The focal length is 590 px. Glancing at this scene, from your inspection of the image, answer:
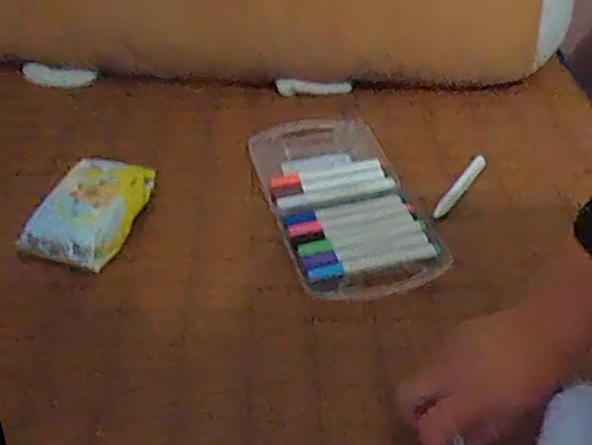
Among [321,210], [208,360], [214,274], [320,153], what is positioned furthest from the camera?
[320,153]

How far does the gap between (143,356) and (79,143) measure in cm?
30.1

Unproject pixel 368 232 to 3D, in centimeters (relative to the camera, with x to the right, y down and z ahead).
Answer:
(7.1, 1.0, 57.1)

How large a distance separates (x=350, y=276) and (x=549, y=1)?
0.474 metres

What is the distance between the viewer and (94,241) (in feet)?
1.740

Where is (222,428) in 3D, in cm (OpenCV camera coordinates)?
(-5.3, 14.8, 43.2)

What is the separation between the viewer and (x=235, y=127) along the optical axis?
678mm

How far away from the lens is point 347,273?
0.530 metres

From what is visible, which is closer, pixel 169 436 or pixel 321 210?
pixel 169 436

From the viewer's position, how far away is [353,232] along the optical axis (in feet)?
1.872

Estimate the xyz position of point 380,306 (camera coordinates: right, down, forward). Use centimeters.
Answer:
(7.3, 7.1, 50.7)

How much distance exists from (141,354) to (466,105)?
19.63 inches

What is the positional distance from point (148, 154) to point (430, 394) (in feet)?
1.284

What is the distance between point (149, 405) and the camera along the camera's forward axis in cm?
44.5

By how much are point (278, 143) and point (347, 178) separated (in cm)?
9.3

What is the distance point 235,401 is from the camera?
1.472 ft

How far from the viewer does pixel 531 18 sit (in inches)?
38.59

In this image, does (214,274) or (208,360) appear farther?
(214,274)

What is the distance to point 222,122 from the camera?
68.4 cm

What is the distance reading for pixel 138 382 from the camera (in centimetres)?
45.7

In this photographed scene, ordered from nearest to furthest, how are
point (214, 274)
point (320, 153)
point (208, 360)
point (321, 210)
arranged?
point (208, 360) → point (214, 274) → point (321, 210) → point (320, 153)

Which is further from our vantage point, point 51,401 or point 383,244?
point 383,244

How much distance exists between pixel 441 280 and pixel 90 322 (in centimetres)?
30.3
